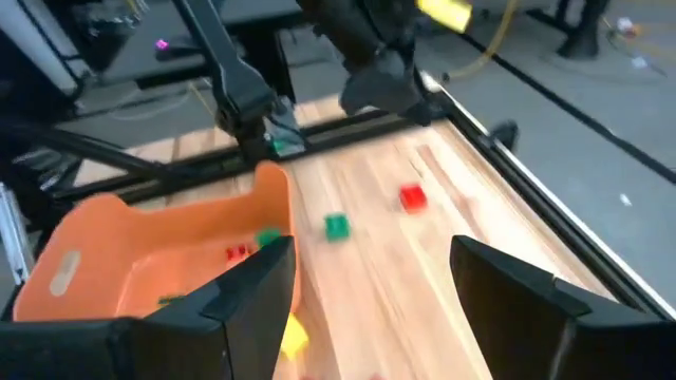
> Suppose the robot spins its wrist half a turn around the camera's viewing axis. Would the yellow block at 294,341 then appear right or left of the red studded block at 412,194?
right
> Nudging the yellow block at 294,341 sideways with fingers on its right side in the camera's view: toward the gripper or away from the gripper?
away from the gripper
